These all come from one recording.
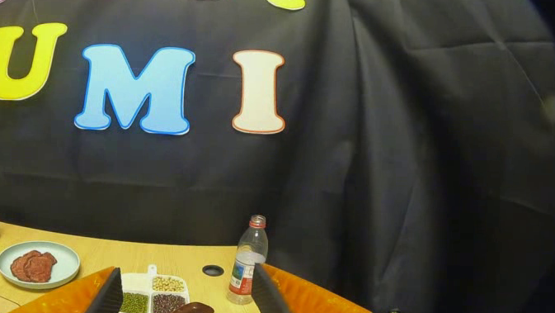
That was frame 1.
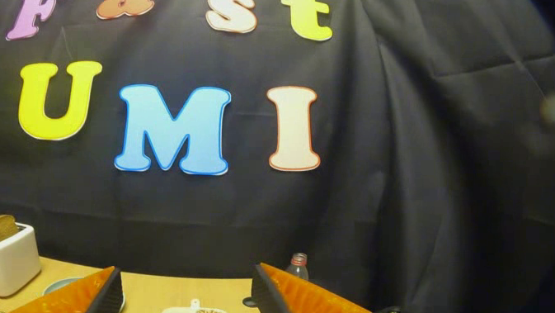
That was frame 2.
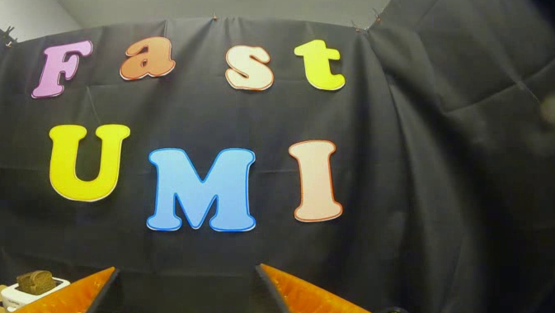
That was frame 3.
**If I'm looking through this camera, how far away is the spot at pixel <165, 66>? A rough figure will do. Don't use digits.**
Ninety-four centimetres

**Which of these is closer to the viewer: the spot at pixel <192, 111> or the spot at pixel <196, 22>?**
The spot at pixel <192, 111>

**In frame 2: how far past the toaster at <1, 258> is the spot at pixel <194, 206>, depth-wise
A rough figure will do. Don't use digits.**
Forty-eight centimetres

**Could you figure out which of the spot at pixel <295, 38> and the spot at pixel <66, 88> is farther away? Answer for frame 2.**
The spot at pixel <295, 38>

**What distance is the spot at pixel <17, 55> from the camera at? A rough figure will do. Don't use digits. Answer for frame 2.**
Fifty-seven centimetres

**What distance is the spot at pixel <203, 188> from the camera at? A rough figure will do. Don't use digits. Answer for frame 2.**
Seventy-eight centimetres

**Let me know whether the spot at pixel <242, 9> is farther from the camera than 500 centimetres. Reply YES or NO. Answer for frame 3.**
NO

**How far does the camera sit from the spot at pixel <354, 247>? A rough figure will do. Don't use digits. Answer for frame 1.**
Seventy-two centimetres

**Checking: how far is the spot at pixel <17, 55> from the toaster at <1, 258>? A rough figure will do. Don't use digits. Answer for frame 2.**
Eighty-nine centimetres

